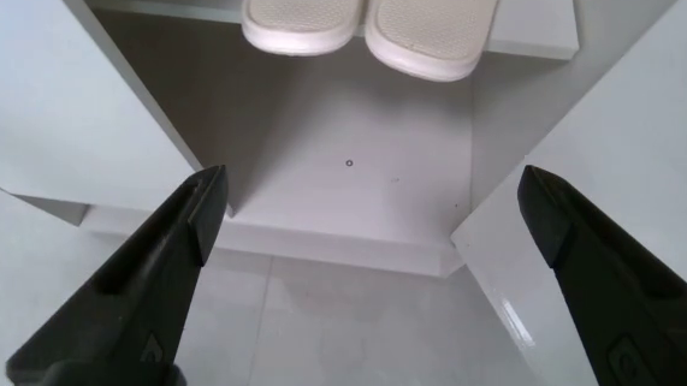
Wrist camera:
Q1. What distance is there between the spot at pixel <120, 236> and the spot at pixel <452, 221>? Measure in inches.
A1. It comes to 16.7 in.

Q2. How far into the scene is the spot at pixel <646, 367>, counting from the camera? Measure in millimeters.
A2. Somewhere near 72 mm.

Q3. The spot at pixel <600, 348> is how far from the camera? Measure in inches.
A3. About 3.4 in.

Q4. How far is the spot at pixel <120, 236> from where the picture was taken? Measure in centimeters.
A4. 52.2 cm.

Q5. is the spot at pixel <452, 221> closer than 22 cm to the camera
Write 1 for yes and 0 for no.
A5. 0

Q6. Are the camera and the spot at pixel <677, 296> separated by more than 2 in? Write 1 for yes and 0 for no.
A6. 1

